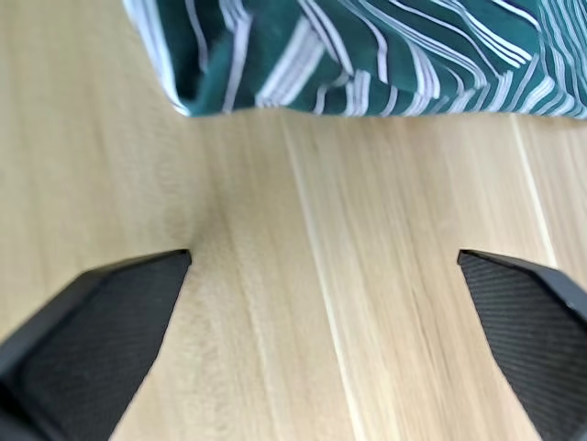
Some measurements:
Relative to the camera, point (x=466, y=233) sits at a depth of 17.8cm.
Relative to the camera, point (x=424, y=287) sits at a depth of 16.0cm.
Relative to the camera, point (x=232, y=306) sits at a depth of 11.5cm.
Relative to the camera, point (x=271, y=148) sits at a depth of 13.0cm.
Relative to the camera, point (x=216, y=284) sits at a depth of 11.3cm.
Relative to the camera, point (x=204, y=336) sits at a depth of 10.9cm.
